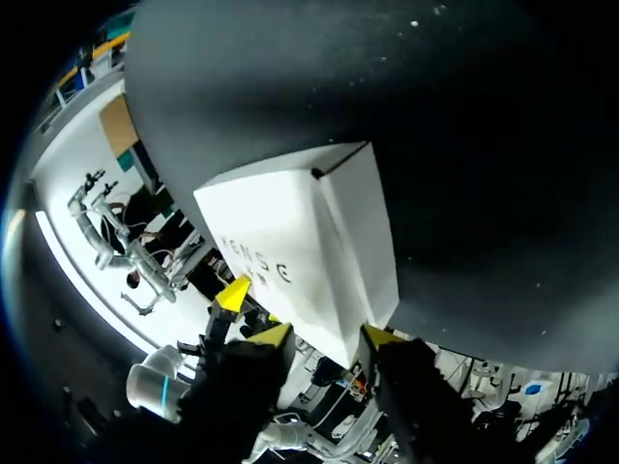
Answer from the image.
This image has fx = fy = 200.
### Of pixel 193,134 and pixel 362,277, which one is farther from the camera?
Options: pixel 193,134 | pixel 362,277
pixel 193,134

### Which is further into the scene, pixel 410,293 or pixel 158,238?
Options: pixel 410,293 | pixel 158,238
pixel 158,238

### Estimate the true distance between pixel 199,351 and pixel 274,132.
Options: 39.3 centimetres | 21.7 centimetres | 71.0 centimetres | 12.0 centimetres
21.7 centimetres

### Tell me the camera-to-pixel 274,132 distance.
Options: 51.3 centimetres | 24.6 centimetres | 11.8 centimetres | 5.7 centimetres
11.8 centimetres

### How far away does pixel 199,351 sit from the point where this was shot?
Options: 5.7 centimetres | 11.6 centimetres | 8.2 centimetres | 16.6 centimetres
16.6 centimetres

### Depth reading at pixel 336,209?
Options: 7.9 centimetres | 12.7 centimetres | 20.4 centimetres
7.9 centimetres

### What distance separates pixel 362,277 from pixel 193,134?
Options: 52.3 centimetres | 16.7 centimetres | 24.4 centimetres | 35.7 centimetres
24.4 centimetres

